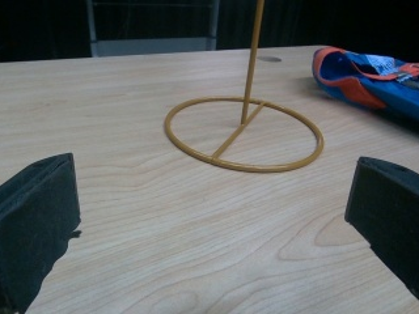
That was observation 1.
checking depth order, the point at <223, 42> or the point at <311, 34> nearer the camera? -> The point at <311, 34>
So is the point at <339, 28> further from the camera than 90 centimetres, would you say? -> Yes
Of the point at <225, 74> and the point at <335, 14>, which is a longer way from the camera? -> The point at <335, 14>
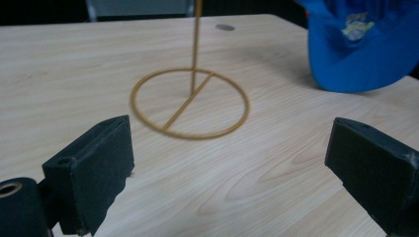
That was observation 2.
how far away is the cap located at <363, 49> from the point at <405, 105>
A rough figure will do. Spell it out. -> Twelve centimetres
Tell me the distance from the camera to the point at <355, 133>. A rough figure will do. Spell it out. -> Eight centimetres
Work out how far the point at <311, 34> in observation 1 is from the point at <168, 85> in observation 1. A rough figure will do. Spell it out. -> One hundred forty centimetres
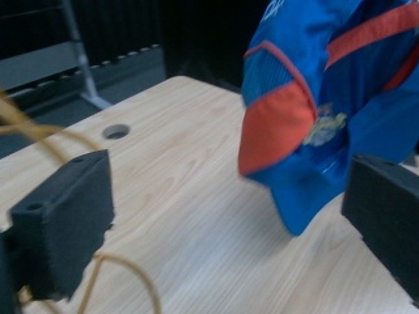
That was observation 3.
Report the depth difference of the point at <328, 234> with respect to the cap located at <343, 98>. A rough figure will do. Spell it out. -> Nine centimetres
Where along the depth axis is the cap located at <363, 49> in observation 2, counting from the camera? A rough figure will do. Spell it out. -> Thirty-four centimetres
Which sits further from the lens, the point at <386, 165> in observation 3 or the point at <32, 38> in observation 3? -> The point at <32, 38> in observation 3
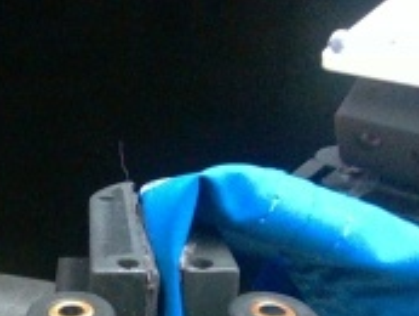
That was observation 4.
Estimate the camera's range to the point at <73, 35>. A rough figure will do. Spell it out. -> One hundred thirty centimetres
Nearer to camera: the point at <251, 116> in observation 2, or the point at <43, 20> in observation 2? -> The point at <251, 116> in observation 2
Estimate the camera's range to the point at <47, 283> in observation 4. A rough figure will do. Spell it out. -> One hundred sixty-nine centimetres
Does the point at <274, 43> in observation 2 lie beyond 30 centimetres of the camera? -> Yes
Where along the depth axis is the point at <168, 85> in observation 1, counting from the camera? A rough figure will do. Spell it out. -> Forty centimetres
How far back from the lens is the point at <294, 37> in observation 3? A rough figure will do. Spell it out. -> Fifteen centimetres
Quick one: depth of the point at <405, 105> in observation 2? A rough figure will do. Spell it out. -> Thirty-six centimetres
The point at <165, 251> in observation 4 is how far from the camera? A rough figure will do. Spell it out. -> Nine centimetres
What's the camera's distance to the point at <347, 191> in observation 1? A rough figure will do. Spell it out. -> Twenty-three centimetres
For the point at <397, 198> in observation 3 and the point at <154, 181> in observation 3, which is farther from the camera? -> The point at <154, 181> in observation 3
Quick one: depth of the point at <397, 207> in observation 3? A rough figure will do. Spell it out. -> Seven centimetres
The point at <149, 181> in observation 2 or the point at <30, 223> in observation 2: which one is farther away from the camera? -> The point at <149, 181> in observation 2
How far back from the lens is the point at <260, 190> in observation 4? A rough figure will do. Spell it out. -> Nine centimetres
